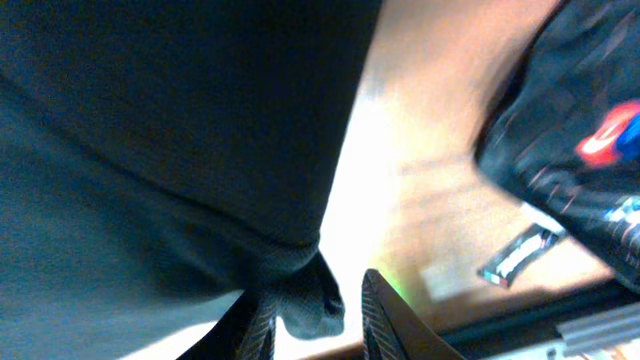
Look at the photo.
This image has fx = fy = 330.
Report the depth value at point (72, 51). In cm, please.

10.9 cm

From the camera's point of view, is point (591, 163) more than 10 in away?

No

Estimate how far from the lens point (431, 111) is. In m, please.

0.143 m

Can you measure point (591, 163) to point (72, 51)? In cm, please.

23.2 cm

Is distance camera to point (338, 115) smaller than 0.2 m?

Yes

